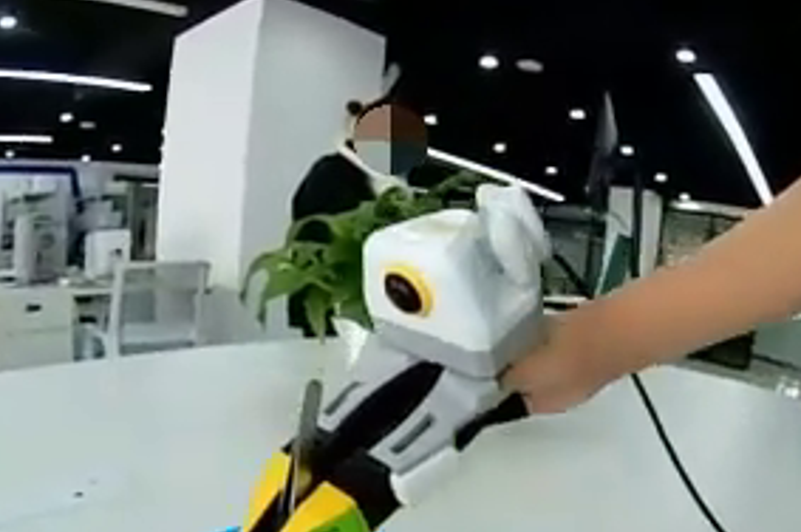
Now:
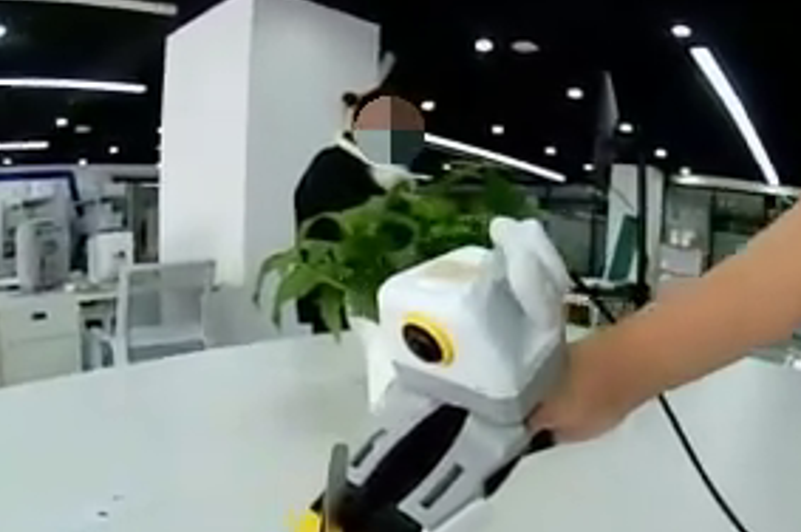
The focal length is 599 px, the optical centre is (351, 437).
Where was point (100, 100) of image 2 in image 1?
[106, 97]
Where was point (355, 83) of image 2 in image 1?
[359, 93]
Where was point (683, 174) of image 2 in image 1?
[682, 199]
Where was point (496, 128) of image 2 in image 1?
[498, 146]
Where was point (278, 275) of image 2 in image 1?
[267, 273]
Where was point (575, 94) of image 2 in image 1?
[578, 115]
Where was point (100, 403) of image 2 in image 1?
[88, 392]
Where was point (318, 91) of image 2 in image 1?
[322, 100]
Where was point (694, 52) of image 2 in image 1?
[698, 78]
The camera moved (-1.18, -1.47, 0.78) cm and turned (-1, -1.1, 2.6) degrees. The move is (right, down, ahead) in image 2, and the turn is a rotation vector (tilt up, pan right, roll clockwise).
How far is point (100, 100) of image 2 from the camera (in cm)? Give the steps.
Same point in image 1: (106, 97)
Lens distortion: too large to triangulate
Depth ~ 467.3 cm
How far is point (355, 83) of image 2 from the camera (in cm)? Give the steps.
Same point in image 1: (359, 93)
Lens distortion: too large to triangulate
Depth ~ 337.9 cm
